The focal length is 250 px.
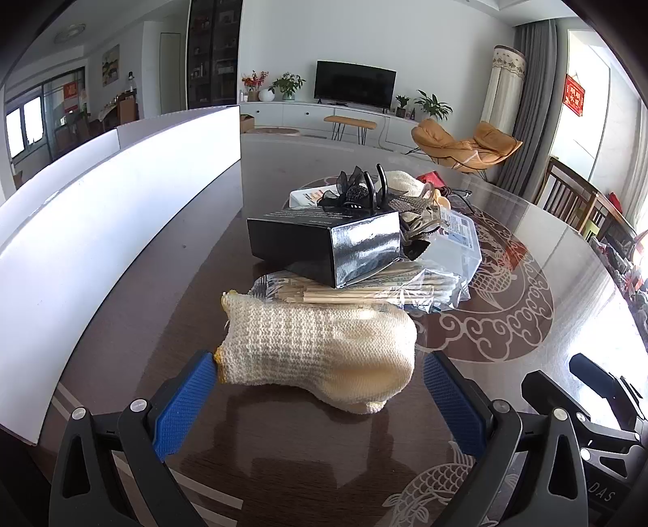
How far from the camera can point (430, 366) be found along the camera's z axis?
0.315 ft

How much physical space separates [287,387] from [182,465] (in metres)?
0.071

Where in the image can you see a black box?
[324, 243]

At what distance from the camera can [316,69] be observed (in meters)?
2.146

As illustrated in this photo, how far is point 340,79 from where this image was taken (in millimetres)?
2177

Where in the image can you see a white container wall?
(101,227)

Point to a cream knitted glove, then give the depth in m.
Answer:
(320,353), 0.101 m

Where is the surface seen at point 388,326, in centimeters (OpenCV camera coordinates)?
(3.1, 2.0, 10.6)

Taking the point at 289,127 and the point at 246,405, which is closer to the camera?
the point at 246,405

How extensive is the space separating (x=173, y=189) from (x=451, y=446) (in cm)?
31.3

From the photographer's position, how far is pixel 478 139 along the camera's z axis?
1508 millimetres

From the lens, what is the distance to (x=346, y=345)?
10.0 cm

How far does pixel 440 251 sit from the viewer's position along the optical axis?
0.591 ft

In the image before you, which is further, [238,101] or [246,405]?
[238,101]

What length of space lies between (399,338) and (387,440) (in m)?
0.054

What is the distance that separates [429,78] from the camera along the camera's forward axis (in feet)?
6.167

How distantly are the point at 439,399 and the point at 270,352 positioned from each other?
7.3 cm

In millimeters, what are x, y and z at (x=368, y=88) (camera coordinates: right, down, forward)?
(578, -2168, 2169)

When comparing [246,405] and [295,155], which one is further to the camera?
[295,155]

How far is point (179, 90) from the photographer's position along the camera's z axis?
9.099ft
